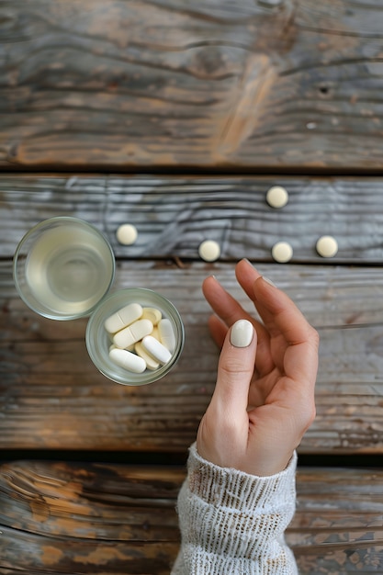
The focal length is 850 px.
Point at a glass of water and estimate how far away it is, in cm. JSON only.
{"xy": [63, 268], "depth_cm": 70.1}
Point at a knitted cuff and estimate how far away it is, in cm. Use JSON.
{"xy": [240, 486], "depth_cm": 61.8}
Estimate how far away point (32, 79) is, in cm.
72.7
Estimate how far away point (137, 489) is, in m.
0.718
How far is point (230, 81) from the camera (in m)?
0.722
